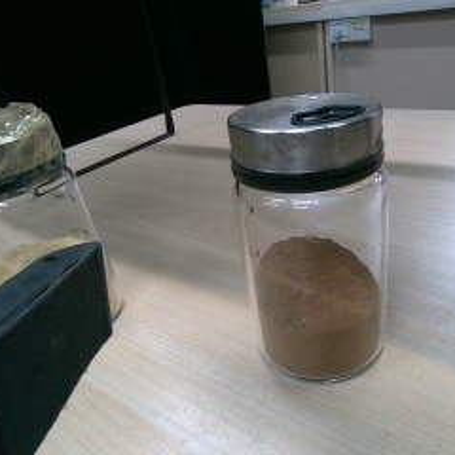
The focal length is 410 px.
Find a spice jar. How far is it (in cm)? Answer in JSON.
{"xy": [308, 146], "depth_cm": 12.7}
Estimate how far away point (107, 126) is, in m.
1.224
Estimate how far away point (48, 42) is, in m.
1.111
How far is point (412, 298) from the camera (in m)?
0.213
